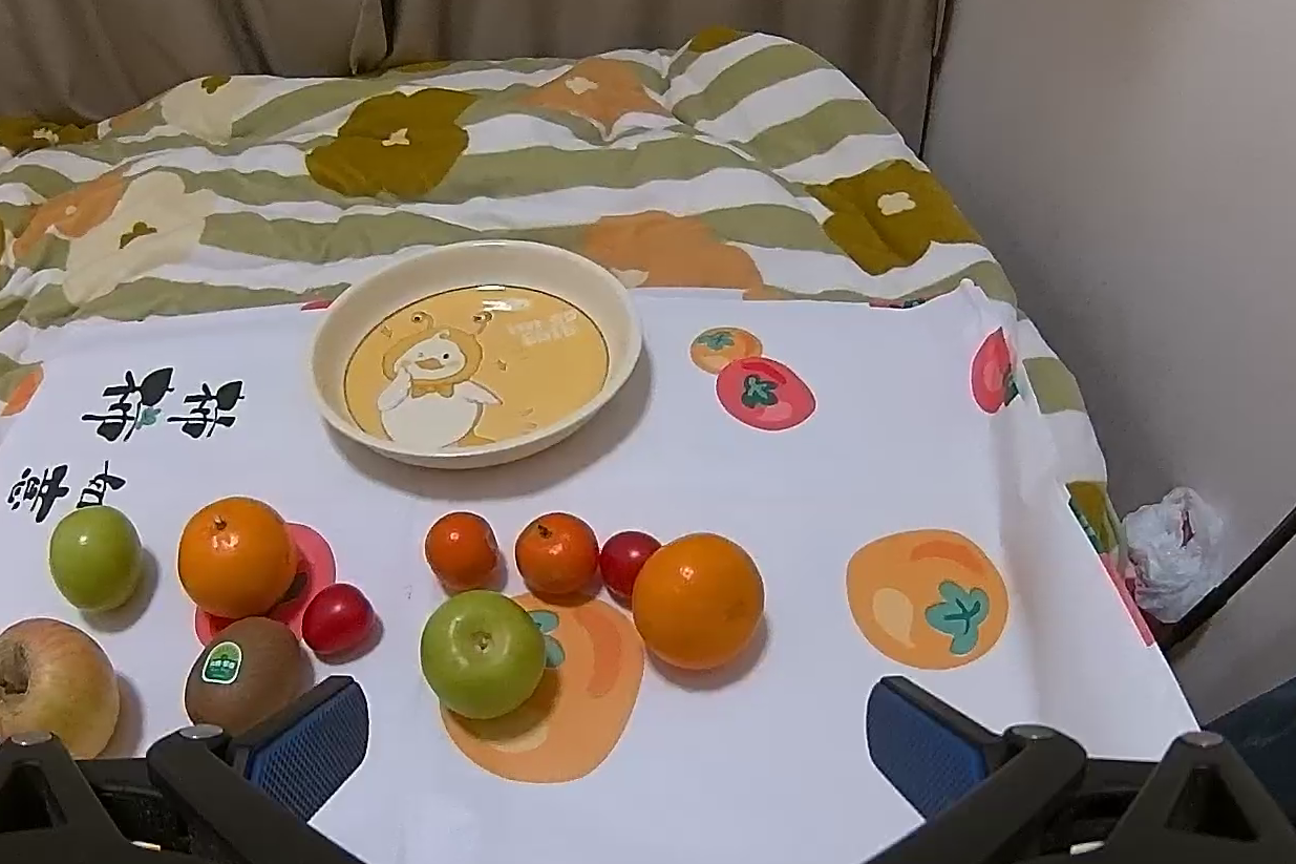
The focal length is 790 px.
gripper aperture needed for the orange at column 701, row 585? [centimeters] Roughly is fine. Digits only. -> 6
How much distance separates the camera from the brown kiwi? [centimeters] Roughly is fine. Digits only. -> 30
